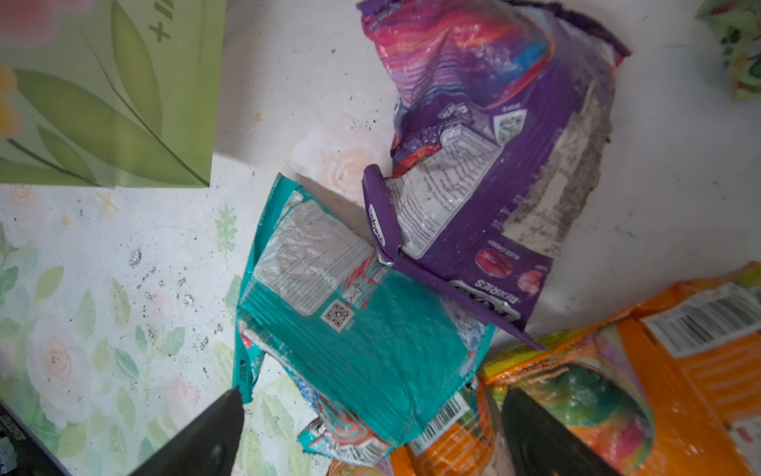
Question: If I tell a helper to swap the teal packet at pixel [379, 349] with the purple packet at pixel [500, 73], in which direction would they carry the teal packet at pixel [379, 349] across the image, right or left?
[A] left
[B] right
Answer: B

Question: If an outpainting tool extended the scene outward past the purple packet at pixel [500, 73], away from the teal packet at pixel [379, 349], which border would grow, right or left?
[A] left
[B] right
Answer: B

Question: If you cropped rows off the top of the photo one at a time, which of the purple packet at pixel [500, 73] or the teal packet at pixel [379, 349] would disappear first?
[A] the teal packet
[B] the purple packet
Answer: B

